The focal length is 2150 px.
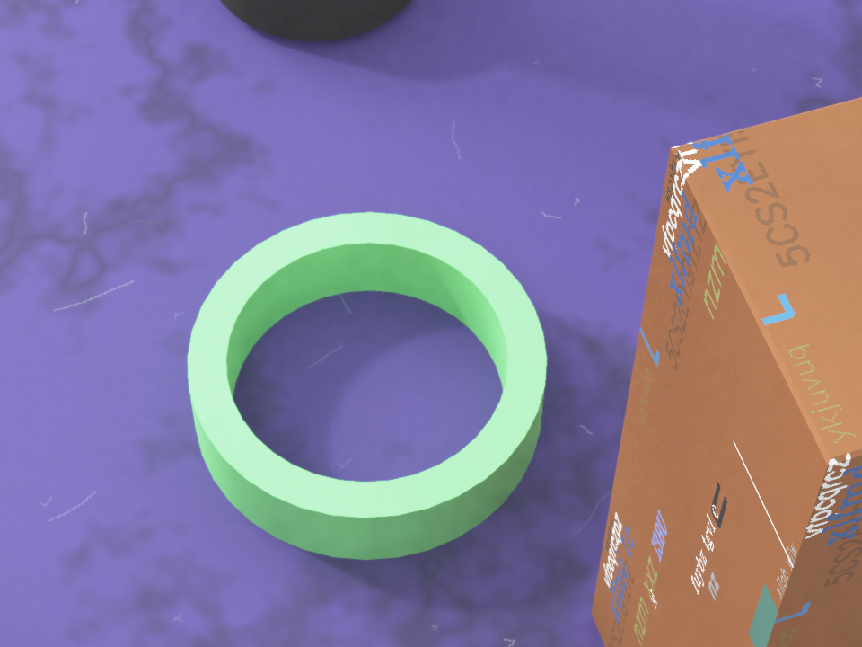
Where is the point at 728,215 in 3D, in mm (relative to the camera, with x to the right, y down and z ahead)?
(54, -20, 387)

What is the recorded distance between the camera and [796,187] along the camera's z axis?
1.282 ft

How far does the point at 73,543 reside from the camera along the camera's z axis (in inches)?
22.61

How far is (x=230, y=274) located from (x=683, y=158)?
22.4 cm

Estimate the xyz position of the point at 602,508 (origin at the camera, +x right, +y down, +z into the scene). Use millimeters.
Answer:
(47, 50, 582)

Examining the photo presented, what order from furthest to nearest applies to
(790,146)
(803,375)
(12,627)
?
(12,627), (790,146), (803,375)

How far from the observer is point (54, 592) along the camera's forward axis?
0.566 m

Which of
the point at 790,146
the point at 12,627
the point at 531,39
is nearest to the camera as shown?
the point at 790,146

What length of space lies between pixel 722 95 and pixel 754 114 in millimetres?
12

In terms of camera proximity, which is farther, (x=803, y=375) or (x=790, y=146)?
(x=790, y=146)

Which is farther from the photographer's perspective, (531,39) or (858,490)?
(531,39)

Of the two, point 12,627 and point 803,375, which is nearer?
point 803,375

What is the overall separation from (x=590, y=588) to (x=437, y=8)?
206 millimetres

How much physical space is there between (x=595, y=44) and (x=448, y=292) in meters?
0.111

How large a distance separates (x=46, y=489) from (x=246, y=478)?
2.44 inches

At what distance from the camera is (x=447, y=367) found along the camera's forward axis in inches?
23.85

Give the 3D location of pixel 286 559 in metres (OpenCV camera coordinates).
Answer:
(-0.038, 0.063, 0.572)

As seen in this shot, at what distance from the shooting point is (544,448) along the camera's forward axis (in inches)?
23.29

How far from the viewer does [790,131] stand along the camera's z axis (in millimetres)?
398

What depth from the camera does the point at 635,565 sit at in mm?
505

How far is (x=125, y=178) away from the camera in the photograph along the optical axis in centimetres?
64.0

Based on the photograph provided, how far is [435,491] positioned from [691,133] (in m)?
0.159

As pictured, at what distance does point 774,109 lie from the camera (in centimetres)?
65.7
